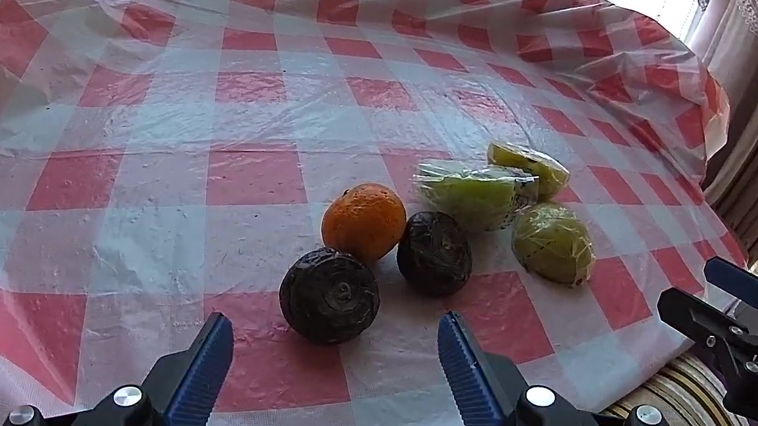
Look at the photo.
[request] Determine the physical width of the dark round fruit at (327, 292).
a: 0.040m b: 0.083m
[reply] a: 0.040m
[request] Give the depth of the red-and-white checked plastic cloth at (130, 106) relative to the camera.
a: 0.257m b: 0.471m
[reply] a: 0.257m
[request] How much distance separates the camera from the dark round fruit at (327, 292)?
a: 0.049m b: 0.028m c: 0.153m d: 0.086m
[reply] c: 0.153m
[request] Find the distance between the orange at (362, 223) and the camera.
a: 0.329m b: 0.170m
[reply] b: 0.170m
